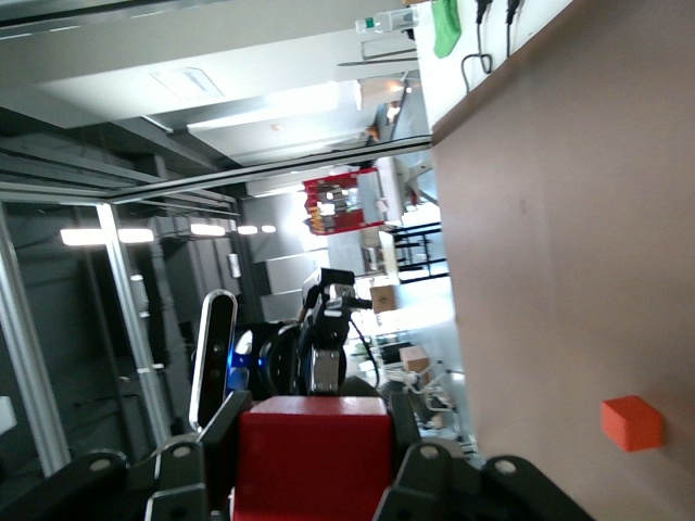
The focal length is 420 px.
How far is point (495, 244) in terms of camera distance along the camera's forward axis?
40.74 inches

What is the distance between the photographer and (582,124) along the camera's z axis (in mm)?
602

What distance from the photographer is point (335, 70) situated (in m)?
3.13

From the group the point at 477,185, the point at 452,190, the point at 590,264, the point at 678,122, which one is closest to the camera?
the point at 678,122

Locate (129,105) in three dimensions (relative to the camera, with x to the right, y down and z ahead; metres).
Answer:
(-1.734, -1.231, 3.275)

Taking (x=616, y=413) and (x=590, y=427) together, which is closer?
(x=616, y=413)

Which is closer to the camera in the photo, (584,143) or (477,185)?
(584,143)

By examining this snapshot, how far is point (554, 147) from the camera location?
689 millimetres

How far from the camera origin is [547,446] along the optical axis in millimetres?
931

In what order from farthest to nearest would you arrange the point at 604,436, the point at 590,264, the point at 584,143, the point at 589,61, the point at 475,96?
the point at 475,96, the point at 604,436, the point at 590,264, the point at 584,143, the point at 589,61

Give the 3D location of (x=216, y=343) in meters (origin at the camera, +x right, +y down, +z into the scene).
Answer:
(-0.123, 0.075, 0.386)

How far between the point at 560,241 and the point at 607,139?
212 millimetres

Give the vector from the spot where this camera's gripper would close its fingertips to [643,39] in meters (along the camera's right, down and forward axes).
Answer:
(0.339, -0.309, 0.302)

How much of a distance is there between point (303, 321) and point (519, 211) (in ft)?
2.02

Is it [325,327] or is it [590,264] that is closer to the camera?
[325,327]

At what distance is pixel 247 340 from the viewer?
0.41 m

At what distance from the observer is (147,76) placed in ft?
9.26

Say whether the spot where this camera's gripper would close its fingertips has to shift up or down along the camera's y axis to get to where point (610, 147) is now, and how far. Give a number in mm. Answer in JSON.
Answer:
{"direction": "up", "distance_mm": 212}

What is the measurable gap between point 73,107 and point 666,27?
3.78 m

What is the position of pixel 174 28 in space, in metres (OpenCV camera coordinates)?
(-1.103, -1.464, 2.607)

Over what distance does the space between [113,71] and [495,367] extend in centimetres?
286.4

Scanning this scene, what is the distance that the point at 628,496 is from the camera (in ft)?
2.14

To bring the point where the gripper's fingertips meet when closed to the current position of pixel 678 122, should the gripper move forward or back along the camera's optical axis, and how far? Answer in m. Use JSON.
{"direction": "forward", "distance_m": 0.276}

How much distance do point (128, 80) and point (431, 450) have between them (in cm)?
338.5

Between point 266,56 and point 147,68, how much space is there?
2.551 feet

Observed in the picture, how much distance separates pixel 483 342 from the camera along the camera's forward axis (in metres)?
1.28

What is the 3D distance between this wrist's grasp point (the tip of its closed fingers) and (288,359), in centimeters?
24.8
